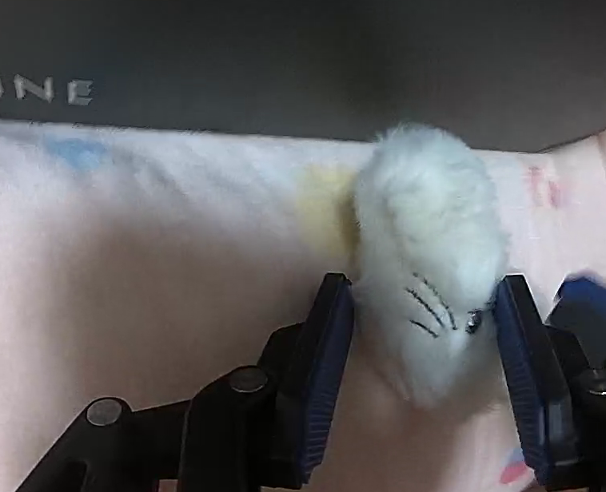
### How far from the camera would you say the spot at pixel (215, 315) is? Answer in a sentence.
The camera is separated from the spot at pixel (215, 315) by 14 cm.

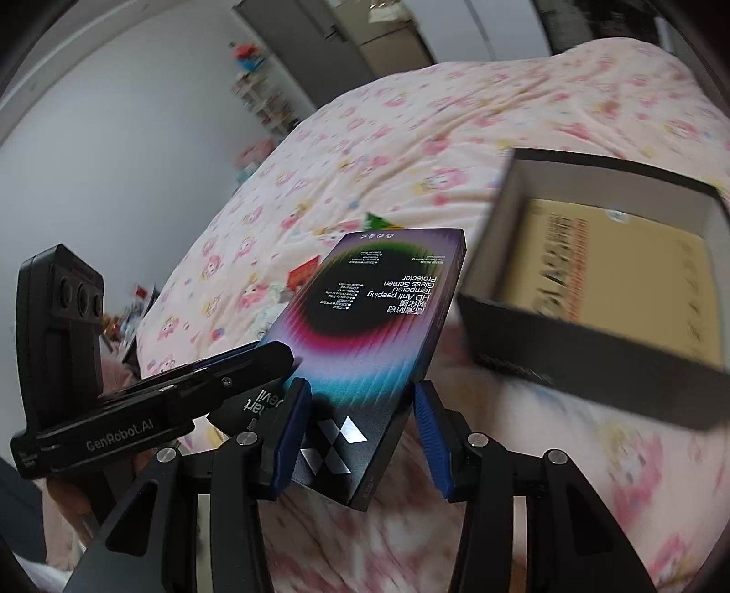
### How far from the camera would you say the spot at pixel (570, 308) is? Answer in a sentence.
The camera is separated from the spot at pixel (570, 308) by 20 cm.

